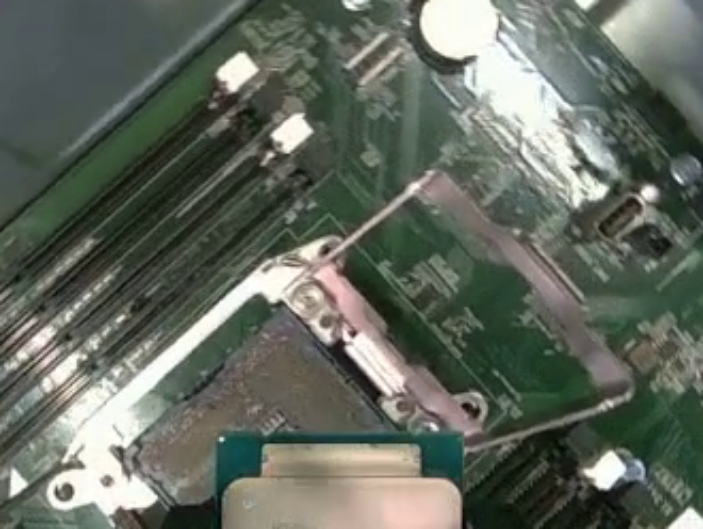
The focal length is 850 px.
distance camera to the surface at [410, 318] = 23 cm.
sensor-to-surface at [69, 363] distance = 22 cm.
the surface at [250, 161] camera distance = 22 cm.
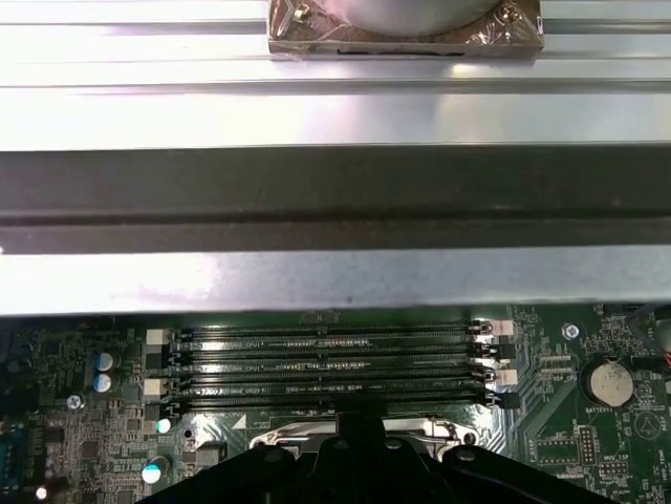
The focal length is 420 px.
distance camera to the surface at [522, 407] = 19 cm.
sensor-to-surface at [153, 332] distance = 18 cm.
the surface at [409, 352] camera distance = 19 cm.
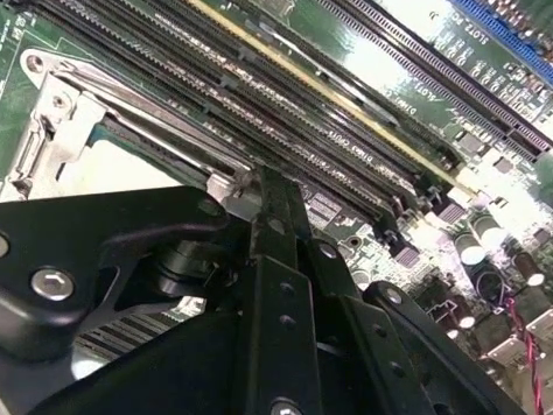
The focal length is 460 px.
distance camera to the surface at [513, 261] = 18 cm.
sensor-to-surface at [475, 314] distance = 19 cm.
the surface at [90, 361] camera distance = 21 cm.
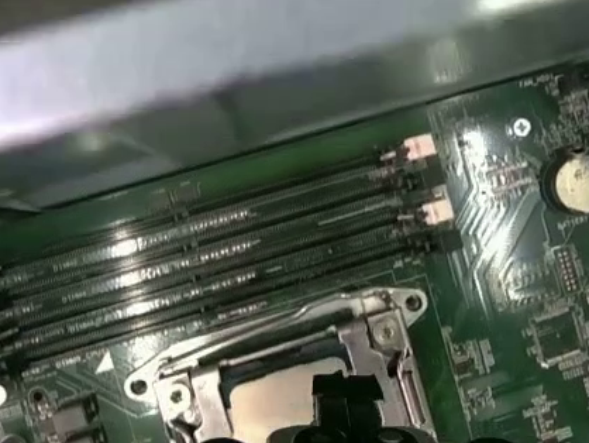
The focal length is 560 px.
distance camera to the surface at [553, 116] = 19 cm.
sensor-to-surface at [567, 124] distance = 19 cm.
the surface at [533, 83] camera distance = 19 cm.
